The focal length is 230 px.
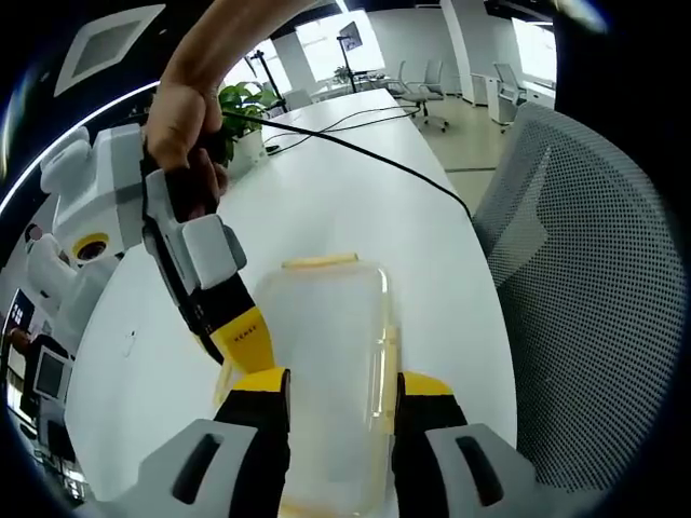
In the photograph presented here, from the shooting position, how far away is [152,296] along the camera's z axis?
1.178ft

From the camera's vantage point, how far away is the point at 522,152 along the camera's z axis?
0.523ft

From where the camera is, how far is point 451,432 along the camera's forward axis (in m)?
0.051

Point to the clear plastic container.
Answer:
[324,335]

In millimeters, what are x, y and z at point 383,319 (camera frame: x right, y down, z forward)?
(40, 50, 208)

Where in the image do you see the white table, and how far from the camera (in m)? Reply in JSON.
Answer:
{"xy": [356, 205], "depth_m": 0.338}

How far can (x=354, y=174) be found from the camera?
16.20 inches

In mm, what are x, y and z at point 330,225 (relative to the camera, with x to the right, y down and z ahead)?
(-15, -60, 324)

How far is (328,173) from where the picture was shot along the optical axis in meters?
0.445

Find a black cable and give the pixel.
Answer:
(367,152)

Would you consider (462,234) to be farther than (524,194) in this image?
Yes

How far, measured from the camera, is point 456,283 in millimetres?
210

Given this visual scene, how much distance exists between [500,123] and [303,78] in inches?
172.88

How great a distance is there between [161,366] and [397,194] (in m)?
0.448

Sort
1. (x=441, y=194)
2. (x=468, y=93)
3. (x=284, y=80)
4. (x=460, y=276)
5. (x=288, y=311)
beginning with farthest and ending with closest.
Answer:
(x=284, y=80) > (x=468, y=93) > (x=441, y=194) > (x=288, y=311) > (x=460, y=276)

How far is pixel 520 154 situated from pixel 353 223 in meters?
0.235

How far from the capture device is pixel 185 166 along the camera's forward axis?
9.2 centimetres

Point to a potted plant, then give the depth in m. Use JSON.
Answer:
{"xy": [243, 108], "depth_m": 0.507}

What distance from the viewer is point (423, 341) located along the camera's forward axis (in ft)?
0.601

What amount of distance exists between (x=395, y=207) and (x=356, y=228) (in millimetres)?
65

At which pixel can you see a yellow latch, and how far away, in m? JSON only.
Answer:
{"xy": [320, 260], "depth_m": 0.275}

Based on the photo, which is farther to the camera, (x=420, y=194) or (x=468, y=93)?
(x=468, y=93)

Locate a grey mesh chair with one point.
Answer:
(594, 270)
